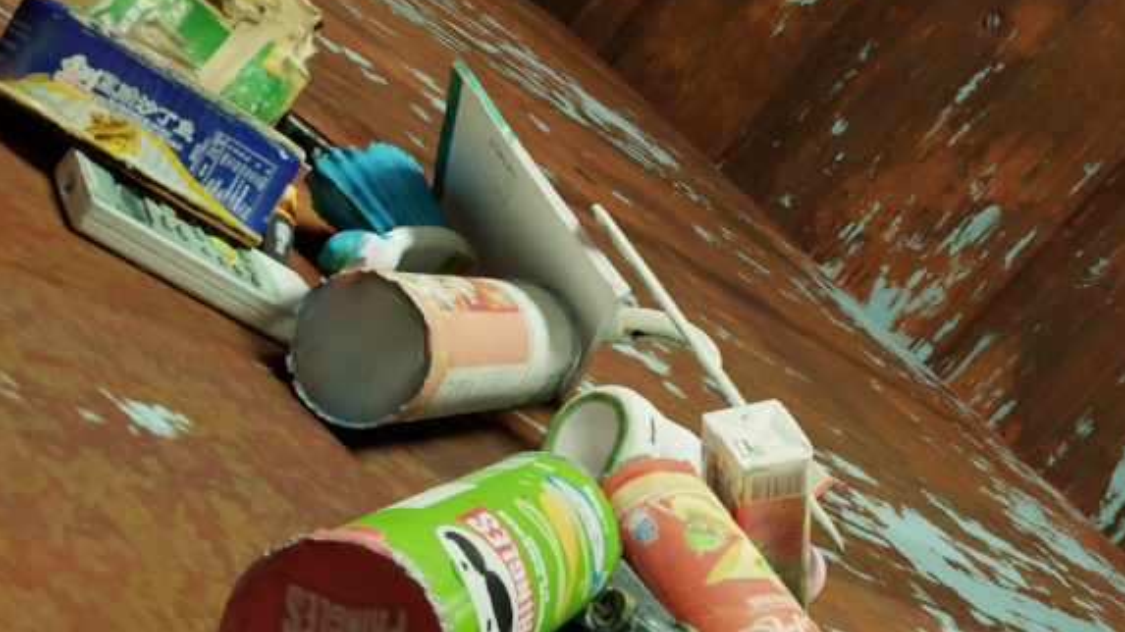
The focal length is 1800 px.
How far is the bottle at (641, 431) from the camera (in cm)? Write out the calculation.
Edges: (555, 413), (825, 570)
Actual size across the line of sight ≈ 16.4 cm
Size in pixels = √((825 - 555)² + (570 - 413)²) = 312 px
Distance = focal length × actual size / size in pixels = 1800 × 16.4 / 312 = 94.6 cm
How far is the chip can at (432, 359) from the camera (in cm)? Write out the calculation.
Edges: (288, 350), (580, 350)
Actual size across the line of sight ≈ 14.0 cm
Size in pixels = 580 - 288 = 292 px
Distance = focal length × actual size / size in pixels = 1800 × 14.0 / 292 = 86.3 cm
